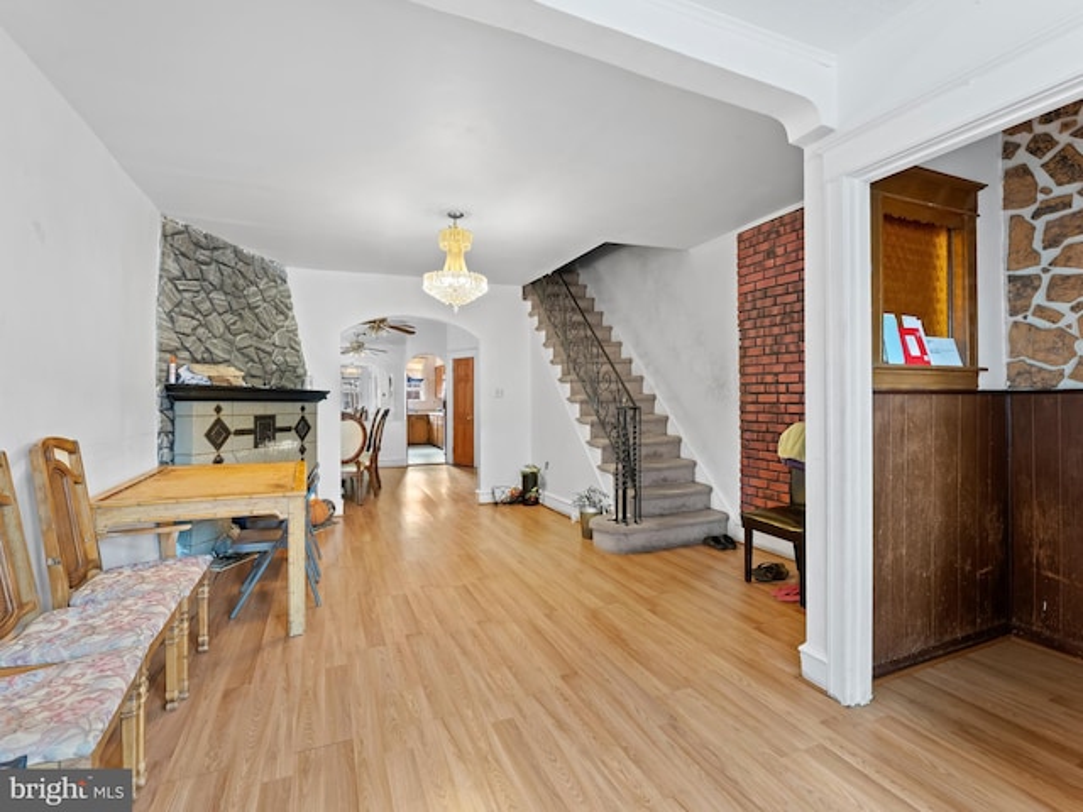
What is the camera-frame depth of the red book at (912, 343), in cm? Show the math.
Opposite edges: (909, 315), (918, 366)
Real size parallel to the image plane ~ 24.6 cm
Size in the image = sqrt((918 - 909)**2 + (366 - 315)**2) = 52 px
Focal length ~ 510 px
Distance from the camera = focal length * real size / size in the image = 510 * 24.6 / 52 = 241.3 cm
